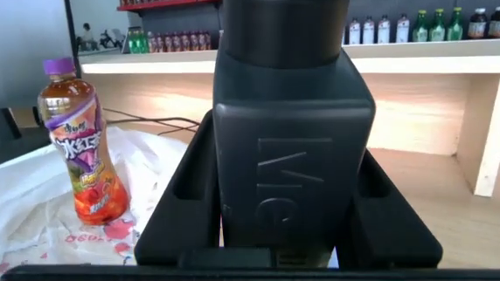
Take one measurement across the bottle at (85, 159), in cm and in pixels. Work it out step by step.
Physical size ≈ 21.6 cm
Endpoints: (54, 59), (106, 223)
Size in the image = √((106 − 54)² + (223 − 59)²) = 172 px
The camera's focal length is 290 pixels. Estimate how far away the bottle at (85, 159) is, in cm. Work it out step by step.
Depth = focal length × physical size / size in the image = 290 × 21.6 / 172 = 36.4 cm
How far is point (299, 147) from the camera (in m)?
0.06
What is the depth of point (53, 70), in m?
0.34
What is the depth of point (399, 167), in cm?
45.3
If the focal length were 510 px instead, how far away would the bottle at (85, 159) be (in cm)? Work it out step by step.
Depth = focal length × physical size / size in the image = 510 × 21.6 / 172 = 64.0 cm
